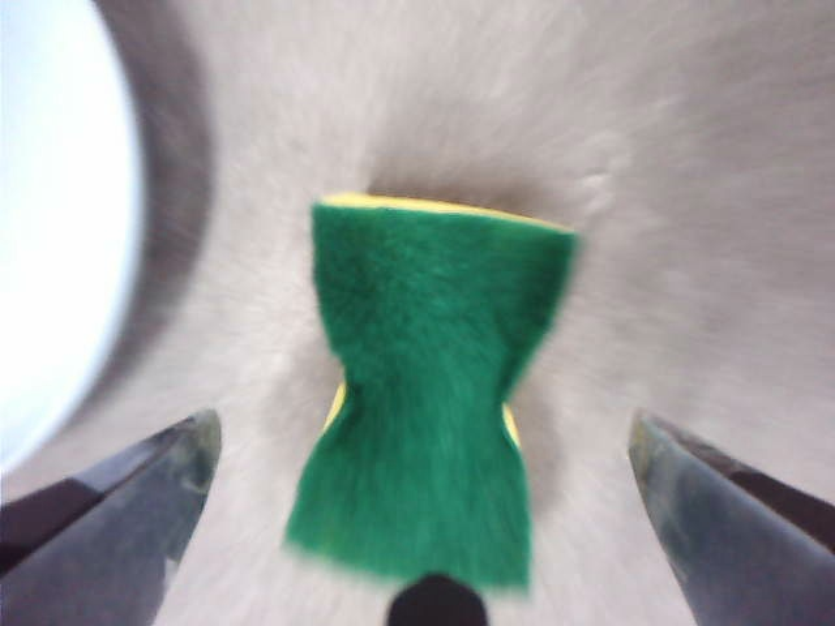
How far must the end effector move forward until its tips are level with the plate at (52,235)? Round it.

Only counting the approach direction, the plate at (52,235) is forward of the fingertip plane by 6 centimeters.

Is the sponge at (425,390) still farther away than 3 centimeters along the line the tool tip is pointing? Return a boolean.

false

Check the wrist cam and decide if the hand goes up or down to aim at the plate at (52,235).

For pointing at the plate at (52,235), the required shift in the wrist image is up.

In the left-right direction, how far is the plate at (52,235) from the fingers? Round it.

To be in line with the plate at (52,235), the fingertips should slide 11 centimeters left.

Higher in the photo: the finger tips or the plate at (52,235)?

The plate at (52,235) is higher in the photo.

